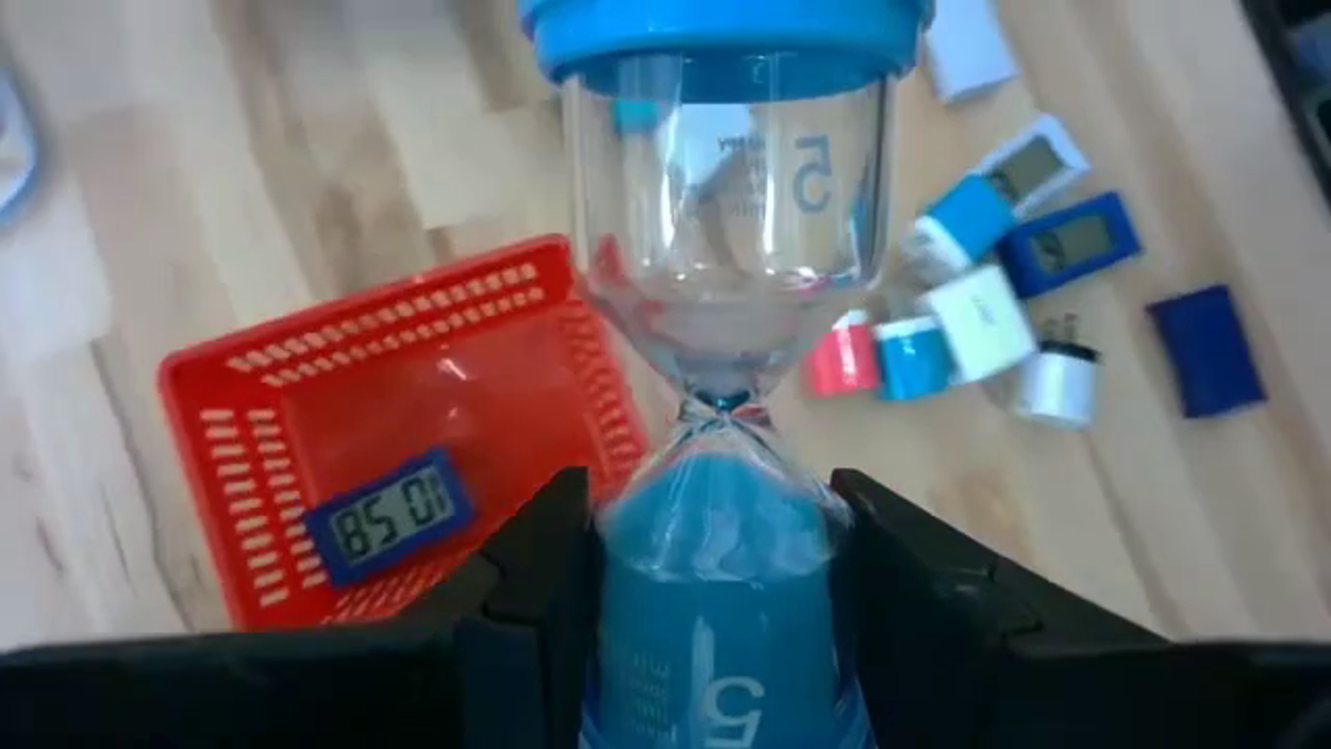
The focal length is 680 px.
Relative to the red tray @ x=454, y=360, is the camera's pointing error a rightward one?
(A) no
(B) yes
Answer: B
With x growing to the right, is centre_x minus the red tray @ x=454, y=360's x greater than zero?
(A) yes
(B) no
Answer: A
